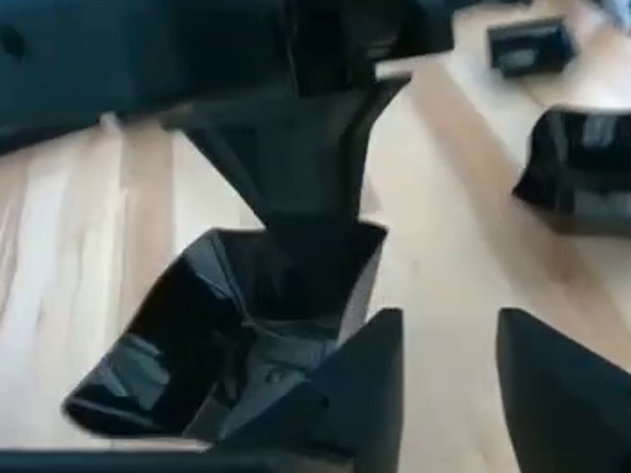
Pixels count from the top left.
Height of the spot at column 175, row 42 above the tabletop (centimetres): 20.2
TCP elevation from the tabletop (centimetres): 15.1
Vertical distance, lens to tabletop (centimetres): 24.4
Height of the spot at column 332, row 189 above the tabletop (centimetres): 12.4
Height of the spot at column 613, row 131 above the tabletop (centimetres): 2.5
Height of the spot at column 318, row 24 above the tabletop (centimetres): 17.3
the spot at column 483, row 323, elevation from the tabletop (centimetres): 0.0
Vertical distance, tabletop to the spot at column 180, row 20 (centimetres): 20.4
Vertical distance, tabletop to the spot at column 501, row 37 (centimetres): 1.7
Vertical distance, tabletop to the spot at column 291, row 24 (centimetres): 18.0
